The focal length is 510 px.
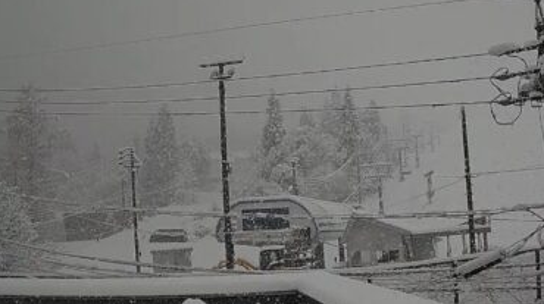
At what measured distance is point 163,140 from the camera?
80666mm

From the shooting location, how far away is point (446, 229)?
100 ft

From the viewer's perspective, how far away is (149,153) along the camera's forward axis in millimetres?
80962

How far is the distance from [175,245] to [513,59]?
30.6 m

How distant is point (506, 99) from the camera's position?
13254mm

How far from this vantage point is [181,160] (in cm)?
8160

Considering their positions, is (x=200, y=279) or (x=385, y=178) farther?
(x=385, y=178)

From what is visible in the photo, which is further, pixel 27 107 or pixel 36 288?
pixel 27 107

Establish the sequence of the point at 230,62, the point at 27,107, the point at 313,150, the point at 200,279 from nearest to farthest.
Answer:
1. the point at 200,279
2. the point at 230,62
3. the point at 27,107
4. the point at 313,150

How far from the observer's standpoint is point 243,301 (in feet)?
18.2

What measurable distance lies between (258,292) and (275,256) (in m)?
21.7

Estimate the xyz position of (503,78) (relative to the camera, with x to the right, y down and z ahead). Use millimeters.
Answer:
(6226, -1974, 12885)

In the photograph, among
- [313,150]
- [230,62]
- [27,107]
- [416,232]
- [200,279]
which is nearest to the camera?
[200,279]

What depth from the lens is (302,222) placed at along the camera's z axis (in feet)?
100

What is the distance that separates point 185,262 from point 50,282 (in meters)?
32.9

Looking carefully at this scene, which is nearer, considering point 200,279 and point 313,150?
point 200,279

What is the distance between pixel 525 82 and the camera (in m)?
12.6

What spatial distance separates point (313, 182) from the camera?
65.4 metres

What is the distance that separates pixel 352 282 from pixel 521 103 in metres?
10.4

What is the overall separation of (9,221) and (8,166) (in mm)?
26449

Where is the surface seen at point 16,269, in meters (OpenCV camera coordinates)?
(-13.93, 6.56, 31.20)

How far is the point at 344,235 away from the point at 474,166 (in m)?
37.6

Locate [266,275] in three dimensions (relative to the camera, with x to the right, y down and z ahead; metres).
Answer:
(-0.02, 1.39, 5.86)
